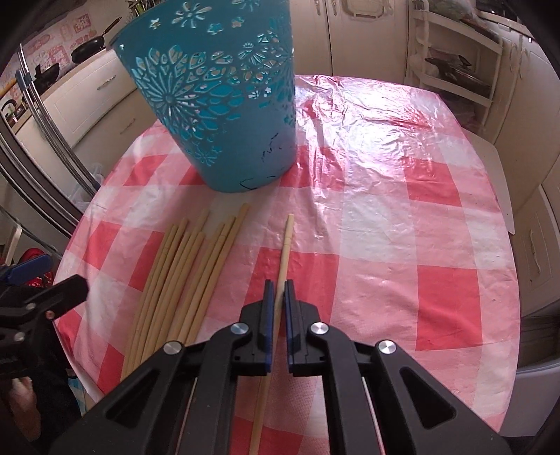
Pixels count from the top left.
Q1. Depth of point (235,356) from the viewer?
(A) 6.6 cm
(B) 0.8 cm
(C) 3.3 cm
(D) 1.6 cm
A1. (A)

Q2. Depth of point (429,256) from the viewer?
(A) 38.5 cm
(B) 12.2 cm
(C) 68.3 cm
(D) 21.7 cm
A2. (B)

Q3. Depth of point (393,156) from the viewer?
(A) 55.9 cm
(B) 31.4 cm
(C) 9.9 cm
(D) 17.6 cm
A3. (D)

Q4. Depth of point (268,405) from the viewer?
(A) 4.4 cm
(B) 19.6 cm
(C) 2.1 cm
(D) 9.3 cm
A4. (D)

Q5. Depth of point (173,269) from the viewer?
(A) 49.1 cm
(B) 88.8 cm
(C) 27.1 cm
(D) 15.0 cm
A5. (D)

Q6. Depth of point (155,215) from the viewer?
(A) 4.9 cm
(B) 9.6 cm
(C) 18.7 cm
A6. (C)

